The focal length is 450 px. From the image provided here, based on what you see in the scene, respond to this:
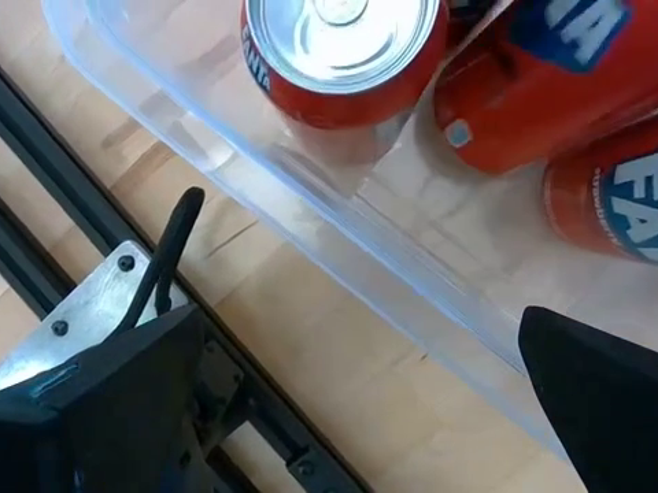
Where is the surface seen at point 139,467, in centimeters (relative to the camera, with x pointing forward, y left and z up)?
(7.6, 3.4, -3.9)

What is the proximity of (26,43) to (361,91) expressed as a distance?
242 mm

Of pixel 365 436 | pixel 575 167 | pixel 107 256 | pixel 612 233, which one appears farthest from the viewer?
pixel 365 436

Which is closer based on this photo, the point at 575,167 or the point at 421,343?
the point at 575,167

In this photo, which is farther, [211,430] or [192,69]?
[192,69]

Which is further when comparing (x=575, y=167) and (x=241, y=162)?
(x=241, y=162)

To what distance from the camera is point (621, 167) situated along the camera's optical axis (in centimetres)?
17.4

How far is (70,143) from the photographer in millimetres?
260

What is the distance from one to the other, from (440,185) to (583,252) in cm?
8.6

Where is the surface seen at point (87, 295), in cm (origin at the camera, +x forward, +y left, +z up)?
(23.6, 13.3, -2.7)

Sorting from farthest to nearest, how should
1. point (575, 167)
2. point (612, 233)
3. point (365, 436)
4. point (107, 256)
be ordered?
point (365, 436) → point (107, 256) → point (575, 167) → point (612, 233)

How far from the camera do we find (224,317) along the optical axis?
0.264 metres

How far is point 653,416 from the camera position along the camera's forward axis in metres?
0.070

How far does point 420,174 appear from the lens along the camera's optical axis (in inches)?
9.88

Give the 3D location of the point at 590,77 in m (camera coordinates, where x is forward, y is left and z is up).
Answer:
(0.151, -0.086, 0.056)

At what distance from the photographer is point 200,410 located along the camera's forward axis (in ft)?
0.637

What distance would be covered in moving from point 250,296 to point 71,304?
0.322ft

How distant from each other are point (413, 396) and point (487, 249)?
95 millimetres

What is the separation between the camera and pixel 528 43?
0.161m

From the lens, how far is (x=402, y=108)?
0.148 metres

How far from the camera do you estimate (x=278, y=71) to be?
0.131m

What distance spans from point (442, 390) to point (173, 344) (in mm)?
209
